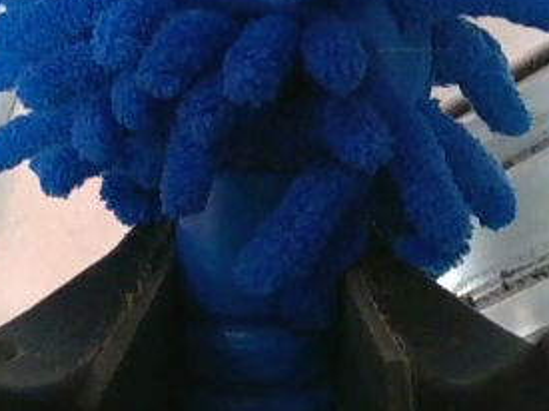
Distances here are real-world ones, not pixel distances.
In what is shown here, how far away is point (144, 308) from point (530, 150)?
14.5cm

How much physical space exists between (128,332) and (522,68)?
0.506 ft

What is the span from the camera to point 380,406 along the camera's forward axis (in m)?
0.076

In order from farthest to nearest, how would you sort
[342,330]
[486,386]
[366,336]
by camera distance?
[342,330]
[366,336]
[486,386]

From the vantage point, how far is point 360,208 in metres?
0.109

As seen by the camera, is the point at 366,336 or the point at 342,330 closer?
the point at 366,336

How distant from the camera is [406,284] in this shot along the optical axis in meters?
0.101

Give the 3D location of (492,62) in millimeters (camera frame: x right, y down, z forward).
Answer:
(33, -22, 118)

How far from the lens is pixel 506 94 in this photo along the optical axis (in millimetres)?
120

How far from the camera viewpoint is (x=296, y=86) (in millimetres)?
102

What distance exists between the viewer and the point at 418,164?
106 millimetres

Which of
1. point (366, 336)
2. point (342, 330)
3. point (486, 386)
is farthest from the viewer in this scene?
point (342, 330)

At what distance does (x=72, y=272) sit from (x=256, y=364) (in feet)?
0.599

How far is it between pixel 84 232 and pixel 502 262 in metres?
0.140

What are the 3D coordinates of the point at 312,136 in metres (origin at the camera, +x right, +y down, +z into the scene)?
(0.005, -0.009, 0.103)

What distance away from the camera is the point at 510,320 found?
0.217m

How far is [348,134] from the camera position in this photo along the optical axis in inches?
3.91

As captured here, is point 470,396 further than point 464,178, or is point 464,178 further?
point 464,178

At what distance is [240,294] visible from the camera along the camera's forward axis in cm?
10.8

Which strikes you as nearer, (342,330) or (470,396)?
(470,396)

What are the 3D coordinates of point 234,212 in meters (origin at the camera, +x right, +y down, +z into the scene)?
(-0.005, 0.001, 0.106)
